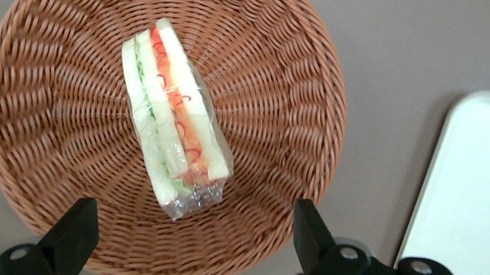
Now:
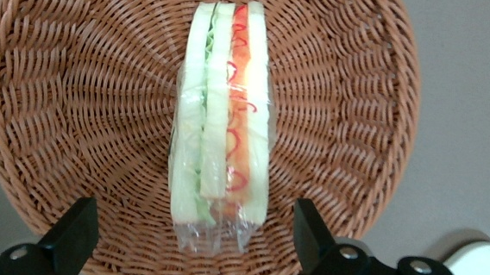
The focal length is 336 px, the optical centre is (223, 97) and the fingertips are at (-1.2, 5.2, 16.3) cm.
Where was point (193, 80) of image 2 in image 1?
[137, 102]
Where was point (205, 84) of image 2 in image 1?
[147, 99]
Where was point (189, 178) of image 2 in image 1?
[159, 170]
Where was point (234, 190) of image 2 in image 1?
[193, 161]
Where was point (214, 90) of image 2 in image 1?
[155, 101]
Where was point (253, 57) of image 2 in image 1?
[172, 61]
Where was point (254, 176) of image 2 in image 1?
[204, 143]
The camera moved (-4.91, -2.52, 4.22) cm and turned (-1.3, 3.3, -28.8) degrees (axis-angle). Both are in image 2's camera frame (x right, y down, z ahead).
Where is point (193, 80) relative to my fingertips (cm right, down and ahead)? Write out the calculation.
In image 1: (137, 102)
Lens distortion: small
Corrected for the turn = (137, 102) rotated by (1.3, -3.3, 28.8) degrees = (127, 47)
Shift in x = 127 - 193 = -66 px
Pixels from centre = 127 - 223 = -96 px
Depth = (focal length · move right - pixels from centre · move ahead) / shift = (336 · (-4.91) - (-96) · 4.22) / (-66) = (-1649.76 - (-405.12)) / (-66) = -1244.64 / (-66) = 18.9 cm
Right of the camera = (x - centre x) · depth / focal length = (193 - 223) · 18.9 / 336 = -1.7 cm
Down from the camera = (y - centre y) · depth / focal length = (80 - 97) · 18.9 / 336 = -1.0 cm
Offset = (right, down, depth) - fingertips = (-1.7, -1.0, 18.9) - (-1.2, 5.2, 16.3) = (-0.5, -6.2, 2.6) cm
Is that point where the fingertips would close? no
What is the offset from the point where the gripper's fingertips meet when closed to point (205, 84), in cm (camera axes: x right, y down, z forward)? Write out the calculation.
In image 1: (147, 99)
Lens distortion: small
Corrected for the turn = (147, 99) rotated by (1.3, -3.3, 28.8) degrees = (138, 49)
Shift in x = 138 - 205 = -67 px
Pixels from centre = 138 - 223 = -85 px
Depth = (focal length · move right - pixels from centre · move ahead) / shift = (336 · (-4.91) - (-85) · 4.22) / (-67) = (-1649.76 - (-358.7)) / (-67) = -1291.06 / (-67) = 19.3 cm
Right of the camera = (x - centre x) · depth / focal length = (205 - 223) · 19.3 / 336 = -1.0 cm
Down from the camera = (y - centre y) · depth / focal length = (84 - 97) · 19.3 / 336 = -0.7 cm
Offset = (right, down, depth) - fingertips = (-1.0, -0.7, 19.3) - (-1.2, 5.2, 16.3) = (0.2, -5.9, 3.0) cm
Is that point where the fingertips would close? no
